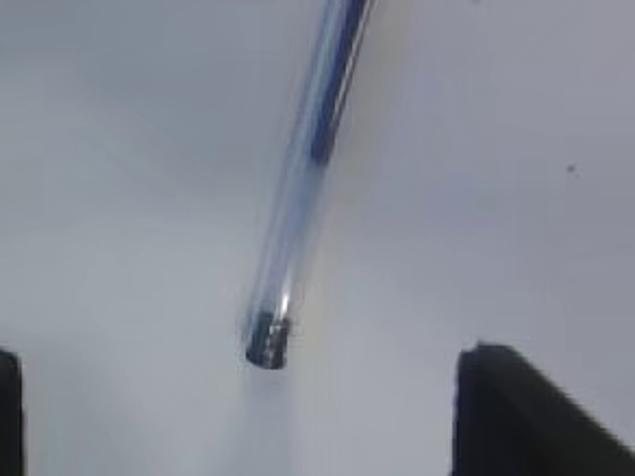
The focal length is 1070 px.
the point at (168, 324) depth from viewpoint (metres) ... 0.207
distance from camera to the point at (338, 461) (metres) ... 0.212
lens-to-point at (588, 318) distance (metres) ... 0.205
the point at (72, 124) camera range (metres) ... 0.199
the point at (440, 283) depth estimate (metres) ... 0.204
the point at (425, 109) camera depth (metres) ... 0.197
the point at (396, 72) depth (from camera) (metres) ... 0.196
